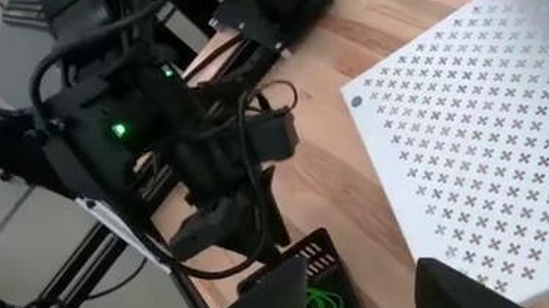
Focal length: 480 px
Q: Would moving the gripper 0.1 m in its pointing direction leave it still before the black basket near 327,273? Write 1 for yes and 0 for no.
A: 1
